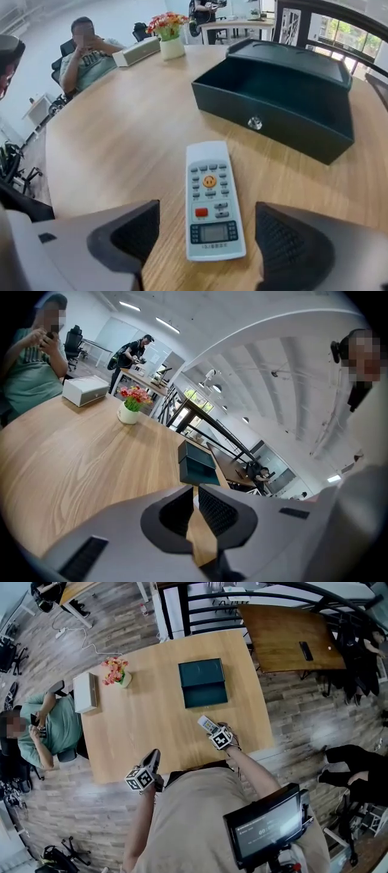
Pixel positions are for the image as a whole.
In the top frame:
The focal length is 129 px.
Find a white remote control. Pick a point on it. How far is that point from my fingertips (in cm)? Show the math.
Where the fingertips would meet: at (197, 201), depth ≈ 10.7 cm
White remote control: at (211, 201), depth ≈ 12.6 cm
Forward = object depth - fingertip depth = 12.6 - 10.7 = 1.9 cm
Right of the fingertips ≈ 1.3 cm
Down from the fingertips ≈ 1.0 cm
Total distance = sqrt(forward^2 + right^2 + down^2) = sqrt(1.9^2 + 1.3^2 + 1.0^2) = 2.5 cm
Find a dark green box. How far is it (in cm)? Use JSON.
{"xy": [278, 100], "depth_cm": 23.2}
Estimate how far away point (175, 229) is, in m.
0.125
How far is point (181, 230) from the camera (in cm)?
12.4
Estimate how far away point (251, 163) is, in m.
0.162
